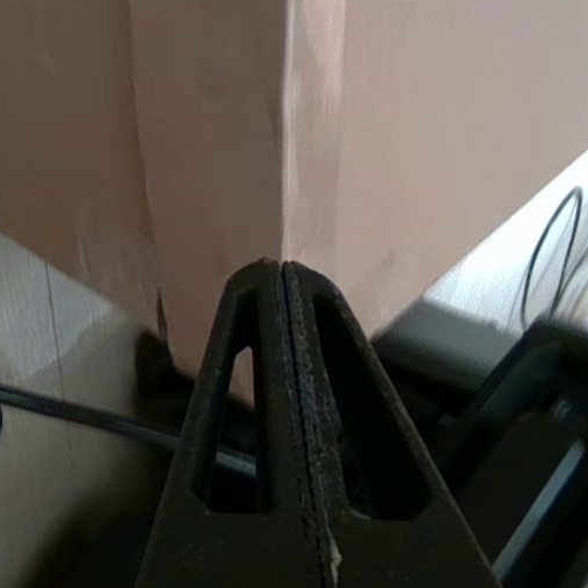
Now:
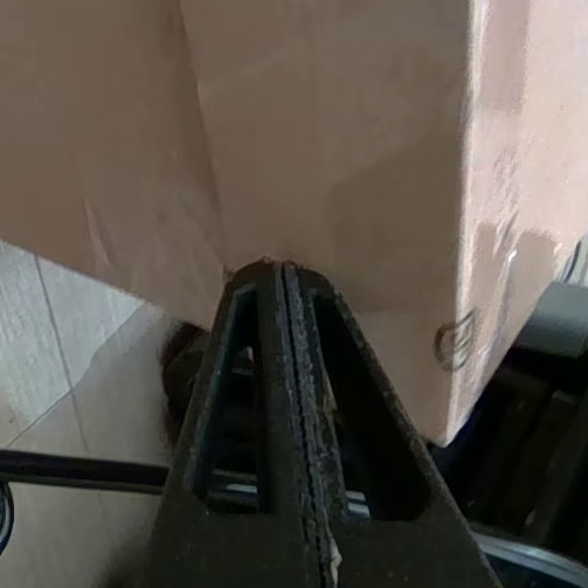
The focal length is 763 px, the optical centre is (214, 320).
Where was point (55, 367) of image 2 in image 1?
[48, 339]
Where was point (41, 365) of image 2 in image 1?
[37, 338]
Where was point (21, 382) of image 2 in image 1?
[19, 347]
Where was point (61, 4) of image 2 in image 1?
[76, 110]
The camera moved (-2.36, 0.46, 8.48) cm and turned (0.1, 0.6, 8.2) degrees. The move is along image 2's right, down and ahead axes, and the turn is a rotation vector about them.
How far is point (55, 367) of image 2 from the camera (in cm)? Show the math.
Match in image 1: (48, 339)
Lens distortion: small
Without the rotation = (48, 339) rotated by (-0.1, -0.6, -8.2) degrees = (44, 364)
Disparity in x = 44 - 55 = -11 px
Pixels from centre = 44 - 214 = -170 px
Depth = (focal length * move right - pixels from centre * move ahead) / disparity = (763 * (-2.36) - (-170) * 8.48) / (-11) = (-1800.68 - (-1441.6)) / (-11) = -359.08 / (-11) = 32.6 cm
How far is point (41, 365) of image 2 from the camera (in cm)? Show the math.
Match in image 1: (37, 338)
Lens distortion: small
Without the rotation = (37, 338) rotated by (-0.1, -0.6, -8.2) degrees = (33, 365)
Disparity in x = 33 - 41 = -8 px, too small to triangulate
Depth by eye ≈ 32.0 cm
